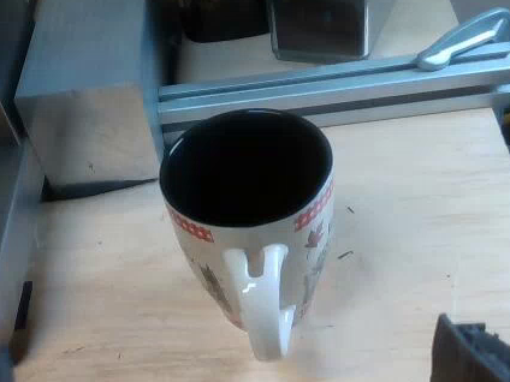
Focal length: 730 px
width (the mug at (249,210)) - 7.4cm.
